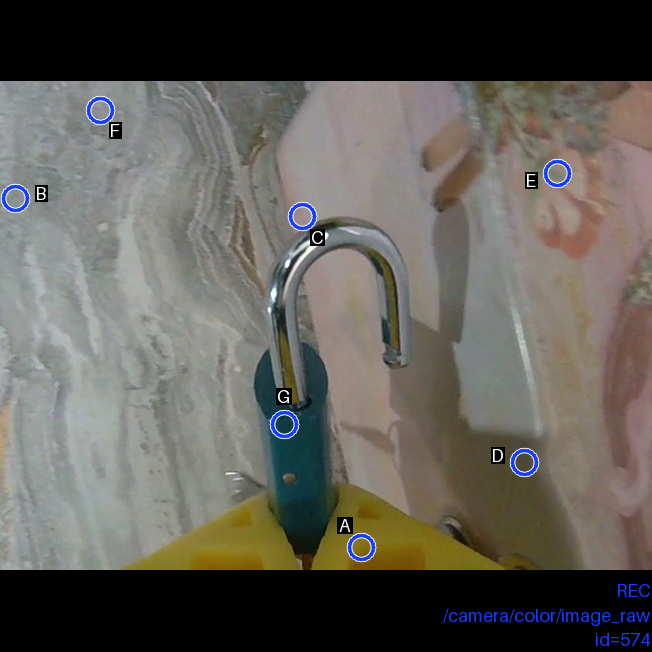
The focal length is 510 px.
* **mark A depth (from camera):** 72 mm
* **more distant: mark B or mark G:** mark B
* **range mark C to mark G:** 83 mm
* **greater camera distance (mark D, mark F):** mark F
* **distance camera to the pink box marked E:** 81 mm
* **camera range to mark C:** 144 mm
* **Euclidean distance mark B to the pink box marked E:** 126 mm
